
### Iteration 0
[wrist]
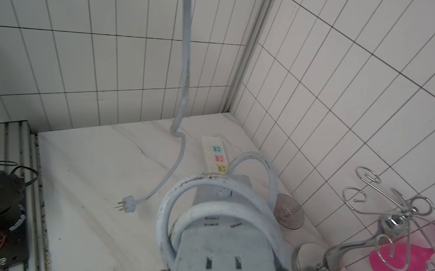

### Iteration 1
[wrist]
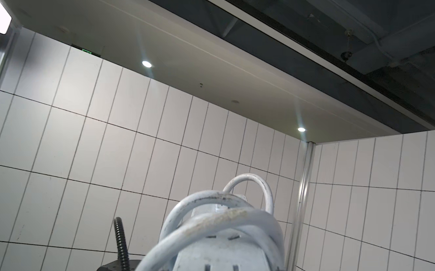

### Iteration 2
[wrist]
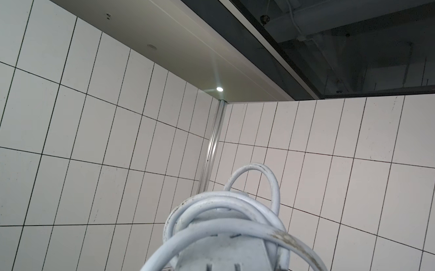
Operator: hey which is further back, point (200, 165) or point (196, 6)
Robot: The more distant is point (196, 6).
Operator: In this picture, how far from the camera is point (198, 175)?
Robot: The depth is 35.8 inches.
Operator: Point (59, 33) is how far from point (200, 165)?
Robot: Close to 22.8 inches.
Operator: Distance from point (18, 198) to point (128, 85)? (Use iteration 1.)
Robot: Looks like 15.6 inches.
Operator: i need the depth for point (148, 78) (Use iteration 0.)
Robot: The camera is 30.4 inches from point (148, 78).
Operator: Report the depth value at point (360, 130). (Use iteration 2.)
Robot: Its depth is about 22.3 inches.
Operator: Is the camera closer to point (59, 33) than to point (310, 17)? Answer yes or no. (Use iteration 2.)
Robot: Yes.
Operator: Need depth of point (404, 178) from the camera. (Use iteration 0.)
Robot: About 19.6 inches from the camera.
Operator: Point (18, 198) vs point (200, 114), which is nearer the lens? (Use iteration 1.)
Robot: Going with point (18, 198).
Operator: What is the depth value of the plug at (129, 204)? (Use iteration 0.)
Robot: Looks like 22.4 inches.
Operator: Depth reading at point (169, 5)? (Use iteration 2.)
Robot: 90.8 inches from the camera.
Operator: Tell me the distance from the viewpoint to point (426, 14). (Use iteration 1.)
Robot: 76.2 inches, roughly.
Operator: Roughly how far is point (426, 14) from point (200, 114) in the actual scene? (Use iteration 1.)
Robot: Just about 92.4 inches.
